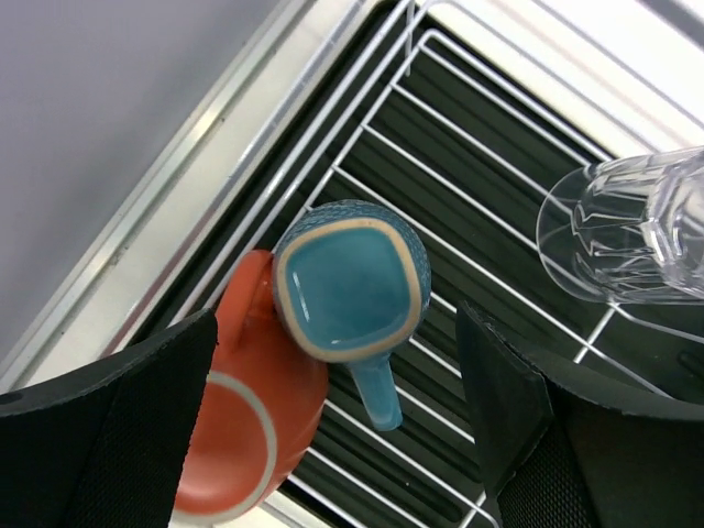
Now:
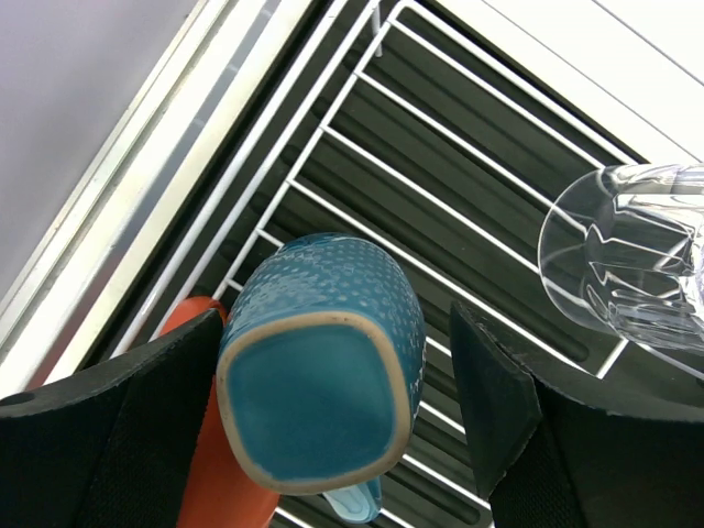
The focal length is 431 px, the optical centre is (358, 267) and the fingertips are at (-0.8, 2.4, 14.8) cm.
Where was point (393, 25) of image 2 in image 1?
[421, 50]
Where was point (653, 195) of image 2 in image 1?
[626, 175]
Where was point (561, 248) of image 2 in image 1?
[555, 228]
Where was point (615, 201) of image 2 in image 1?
[594, 185]
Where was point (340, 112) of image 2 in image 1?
[376, 117]
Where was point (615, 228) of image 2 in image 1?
[594, 203]
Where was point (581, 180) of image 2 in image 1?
[571, 174]
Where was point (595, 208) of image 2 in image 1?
[579, 192]
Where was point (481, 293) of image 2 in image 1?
[488, 271]
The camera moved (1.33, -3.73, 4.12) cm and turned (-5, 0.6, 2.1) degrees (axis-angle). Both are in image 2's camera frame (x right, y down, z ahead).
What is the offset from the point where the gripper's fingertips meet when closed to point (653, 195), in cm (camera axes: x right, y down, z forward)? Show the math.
Match in image 1: (626, 175)
Lens distortion: small
With the camera's turn undone = (626, 175) rotated by (5, -0.6, -2.1) degrees = (622, 126)
Disparity in y = 126 - 195 = -69 px
Pixels from centre = 126 - 267 = -141 px
Depth = (focal length * move down - pixels from centre * move ahead) / disparity = (431 * (-3.73) - (-141) * 4.12) / (-69) = (-1607.63 - (-580.92)) / (-69) = -1026.71 / (-69) = 14.9 cm
Right of the camera ~ 10.4 cm
Down from the camera ~ -2.5 cm
Offset = (right, down, depth) - fingertips = (10.4, -2.5, 14.9) - (-0.8, 2.4, 14.8) = (11.2, -4.9, 0.1) cm
Is that point where the fingertips would close? no
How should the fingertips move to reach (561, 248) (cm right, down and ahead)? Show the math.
Match in image 1: (555, 228)
Lens distortion: small
With the camera's turn undone = (555, 228) rotated by (5, -0.6, -2.1) degrees = (550, 183)
Disparity in y = 183 - 248 = -65 px
Pixels from centre = 183 - 267 = -84 px
Depth = (focal length * move down - pixels from centre * move ahead) / disparity = (431 * (-3.73) - (-84) * 4.12) / (-65) = (-1607.63 - (-346.08)) / (-65) = -1261.55 / (-65) = 19.4 cm
Right of the camera = (x - centre x) * depth / focal length = (561 - 358) * 19.4 / 431 = 9.1 cm
Down from the camera = (y - centre y) * depth / focal length = (248 - 267) * 19.4 / 431 = -0.9 cm
Offset = (right, down, depth) - fingertips = (9.1, -0.9, 19.4) - (-0.8, 2.4, 14.8) = (9.9, -3.3, 4.6) cm
Is that point where the fingertips would close? no
